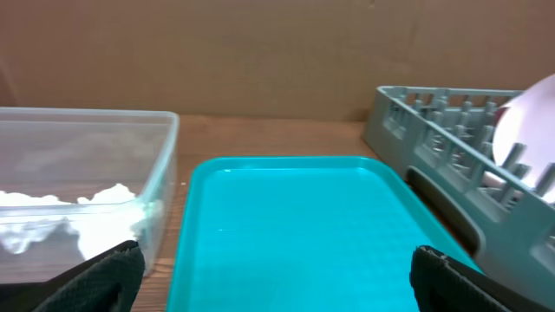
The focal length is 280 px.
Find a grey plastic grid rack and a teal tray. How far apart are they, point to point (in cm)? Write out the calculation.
Grey plastic grid rack: pixel (428, 131), depth ~ 39.7 cm
Teal tray: pixel (307, 226), depth ~ 33.9 cm
Offset in the image plane ~ 21.5 cm
Depth offset = 39.7 - 33.9 = 5.8 cm
Distance = sqrt(offset in the image plane**2 + depth offset**2) = sqrt(21.5**2 + 5.8**2) = 22.3 cm
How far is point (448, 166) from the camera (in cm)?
36.1
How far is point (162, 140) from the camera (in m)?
0.362
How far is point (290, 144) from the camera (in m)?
0.520
